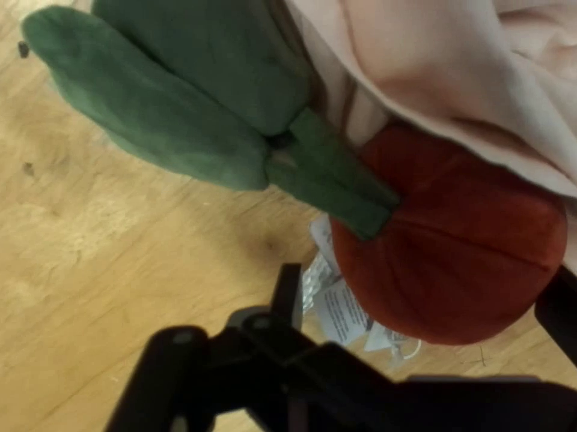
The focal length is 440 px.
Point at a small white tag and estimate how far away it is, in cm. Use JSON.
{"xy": [343, 318], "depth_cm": 19.5}
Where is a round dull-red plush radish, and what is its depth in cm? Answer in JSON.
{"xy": [455, 267], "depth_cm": 13.3}
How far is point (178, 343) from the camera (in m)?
0.10
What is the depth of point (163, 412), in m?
0.08
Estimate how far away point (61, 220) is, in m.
0.19
